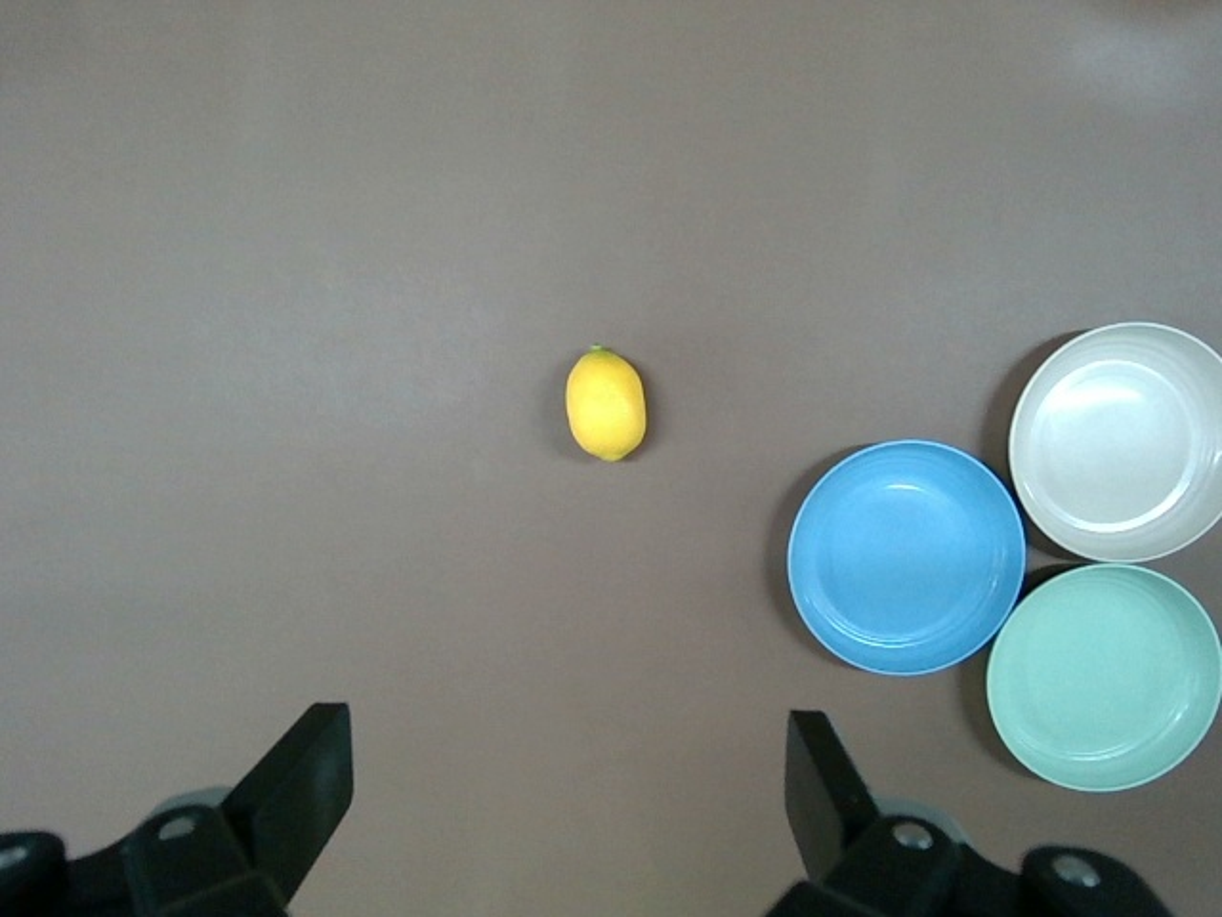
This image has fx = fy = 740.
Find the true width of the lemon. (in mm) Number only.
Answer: 59
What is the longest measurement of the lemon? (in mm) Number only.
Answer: 91
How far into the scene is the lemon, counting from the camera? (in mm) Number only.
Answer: 568
